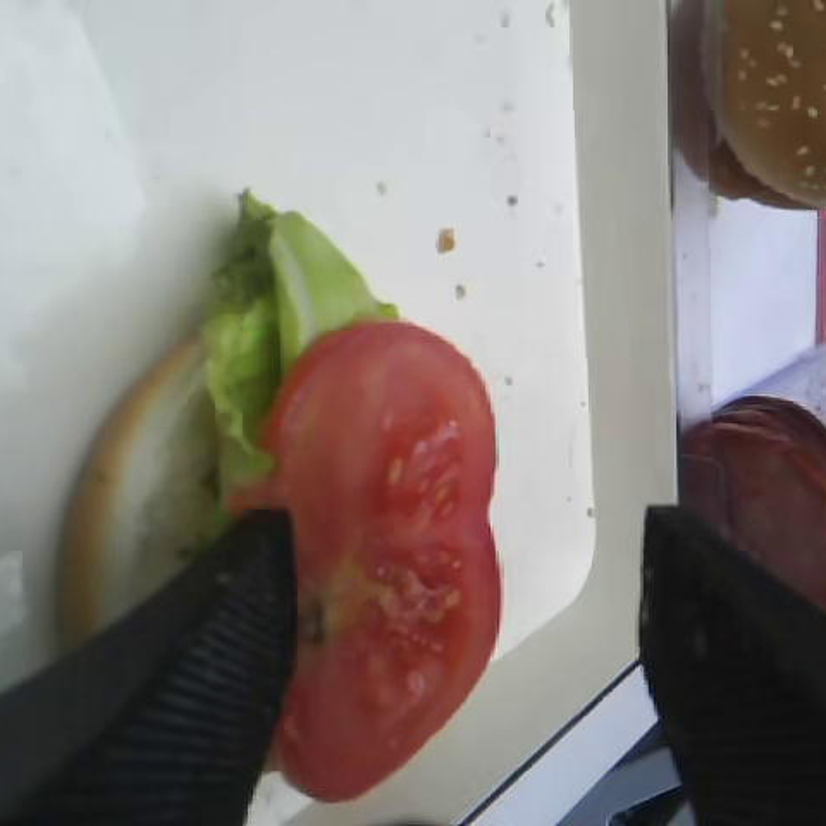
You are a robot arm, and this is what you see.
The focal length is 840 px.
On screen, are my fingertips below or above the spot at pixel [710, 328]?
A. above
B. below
B
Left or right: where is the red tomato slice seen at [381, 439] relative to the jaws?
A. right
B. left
B
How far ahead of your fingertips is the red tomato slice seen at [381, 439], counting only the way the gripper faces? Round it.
3 centimetres
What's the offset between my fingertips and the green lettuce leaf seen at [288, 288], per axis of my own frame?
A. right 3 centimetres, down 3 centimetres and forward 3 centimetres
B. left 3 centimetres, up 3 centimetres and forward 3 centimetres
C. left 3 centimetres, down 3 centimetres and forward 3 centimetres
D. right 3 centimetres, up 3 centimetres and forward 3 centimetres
B
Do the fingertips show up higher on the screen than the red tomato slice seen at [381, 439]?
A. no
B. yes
A
